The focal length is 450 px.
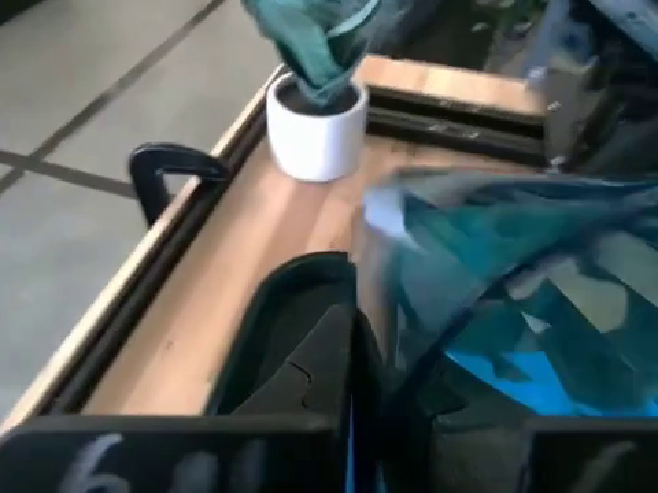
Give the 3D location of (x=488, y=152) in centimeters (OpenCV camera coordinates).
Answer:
(17.6, -10.4, 49.4)

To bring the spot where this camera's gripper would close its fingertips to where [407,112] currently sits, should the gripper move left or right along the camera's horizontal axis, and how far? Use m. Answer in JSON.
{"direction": "right", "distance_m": 0.085}

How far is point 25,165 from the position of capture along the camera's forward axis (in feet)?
5.973

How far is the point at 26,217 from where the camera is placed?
1.609m

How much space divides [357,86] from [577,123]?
235 millimetres

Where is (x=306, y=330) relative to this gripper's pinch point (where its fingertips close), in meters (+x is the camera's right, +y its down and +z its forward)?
(-0.025, 0.045, 0.233)

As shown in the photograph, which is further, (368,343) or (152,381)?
(152,381)

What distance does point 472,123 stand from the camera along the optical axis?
52.0 cm

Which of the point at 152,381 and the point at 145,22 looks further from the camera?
the point at 145,22

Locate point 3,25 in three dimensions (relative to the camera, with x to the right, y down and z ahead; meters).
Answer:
(-2.028, -1.378, 2.705)

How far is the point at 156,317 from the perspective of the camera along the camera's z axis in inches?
13.56

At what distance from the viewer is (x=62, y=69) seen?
237.9 cm

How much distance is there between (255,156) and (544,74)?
39.6 cm

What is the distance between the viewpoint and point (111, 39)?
8.637ft

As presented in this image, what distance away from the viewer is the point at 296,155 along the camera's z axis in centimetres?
44.2

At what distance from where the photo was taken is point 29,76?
232.3 centimetres

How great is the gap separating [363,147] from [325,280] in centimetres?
19.9

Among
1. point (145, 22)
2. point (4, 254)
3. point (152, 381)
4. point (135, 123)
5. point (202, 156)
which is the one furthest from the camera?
point (145, 22)

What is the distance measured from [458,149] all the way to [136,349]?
384mm

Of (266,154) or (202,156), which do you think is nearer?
(202,156)

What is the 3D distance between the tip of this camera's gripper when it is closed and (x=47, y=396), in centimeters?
27.3

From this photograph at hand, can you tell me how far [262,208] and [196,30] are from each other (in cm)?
275.3

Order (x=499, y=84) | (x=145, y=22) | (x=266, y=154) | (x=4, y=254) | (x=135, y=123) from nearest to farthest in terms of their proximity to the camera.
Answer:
(x=266, y=154)
(x=499, y=84)
(x=4, y=254)
(x=135, y=123)
(x=145, y=22)

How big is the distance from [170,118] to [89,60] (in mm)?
816

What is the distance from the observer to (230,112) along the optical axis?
2.128 m

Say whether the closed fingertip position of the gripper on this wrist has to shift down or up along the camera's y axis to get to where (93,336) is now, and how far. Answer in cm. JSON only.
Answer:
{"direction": "down", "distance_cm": 4.5}

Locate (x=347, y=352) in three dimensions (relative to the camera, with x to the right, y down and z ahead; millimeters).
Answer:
(3, 19, 79)
